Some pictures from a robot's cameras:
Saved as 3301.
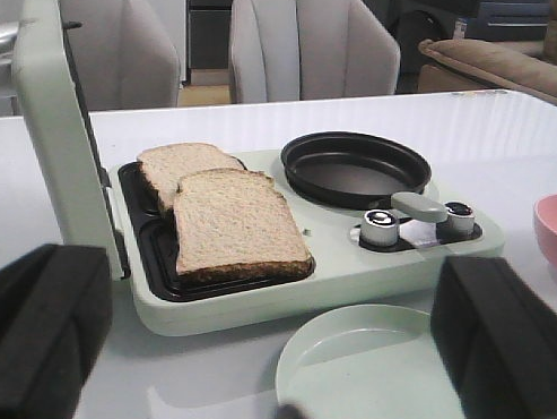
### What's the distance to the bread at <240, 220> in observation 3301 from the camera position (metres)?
Roughly 0.482m.

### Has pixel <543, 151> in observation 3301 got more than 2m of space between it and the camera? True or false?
False.

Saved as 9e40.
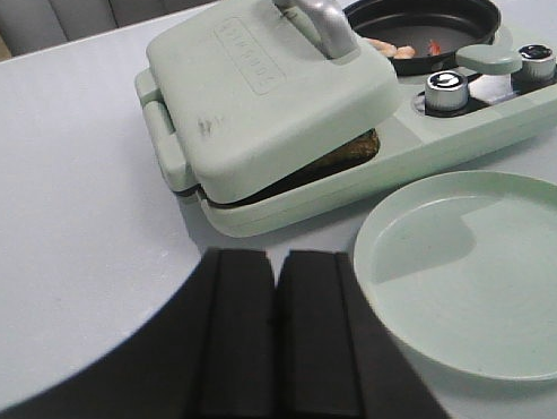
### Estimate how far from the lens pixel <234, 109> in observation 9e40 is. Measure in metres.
Roughly 0.418m.

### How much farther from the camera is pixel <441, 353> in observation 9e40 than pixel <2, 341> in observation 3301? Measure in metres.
0.273m.

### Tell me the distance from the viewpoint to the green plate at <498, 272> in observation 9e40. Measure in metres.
Roughly 0.392m.

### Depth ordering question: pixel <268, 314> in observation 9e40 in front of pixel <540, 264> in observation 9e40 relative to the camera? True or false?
True.

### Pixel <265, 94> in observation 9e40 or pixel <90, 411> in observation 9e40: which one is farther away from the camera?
Pixel <265, 94> in observation 9e40.

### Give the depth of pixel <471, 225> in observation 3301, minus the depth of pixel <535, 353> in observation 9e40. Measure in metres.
0.181m.

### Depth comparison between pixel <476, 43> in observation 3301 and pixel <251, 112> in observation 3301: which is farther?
Pixel <476, 43> in observation 3301.

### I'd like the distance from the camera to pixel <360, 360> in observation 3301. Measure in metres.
Roughly 0.450m.

